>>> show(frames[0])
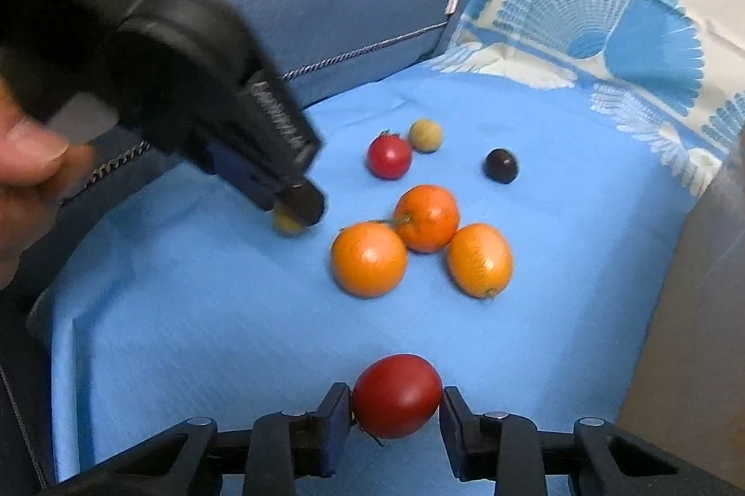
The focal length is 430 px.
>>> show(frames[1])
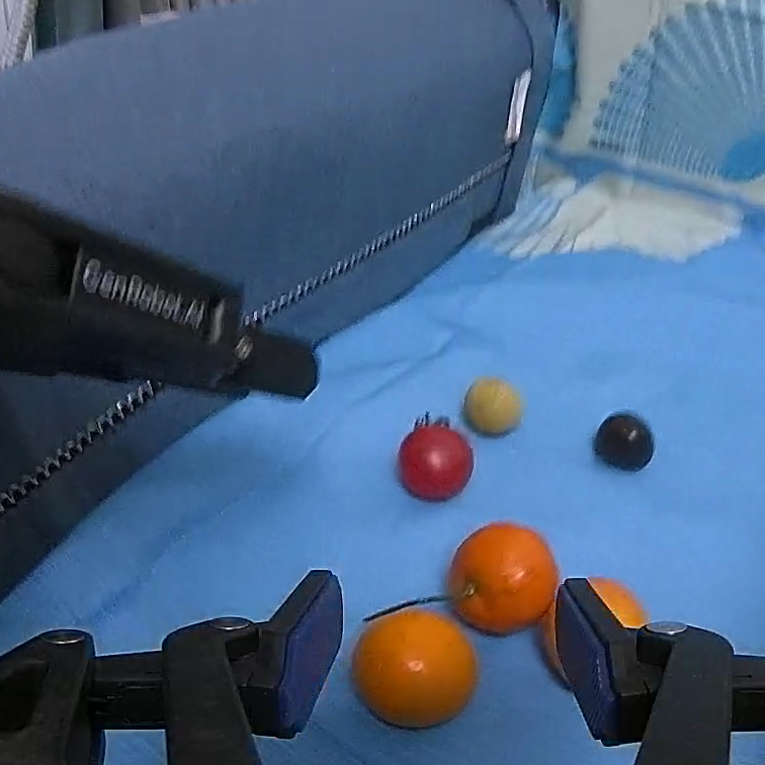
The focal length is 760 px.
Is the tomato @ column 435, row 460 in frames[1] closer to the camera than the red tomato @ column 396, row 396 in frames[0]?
nope
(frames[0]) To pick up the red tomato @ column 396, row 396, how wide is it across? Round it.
approx. 3 centimetres
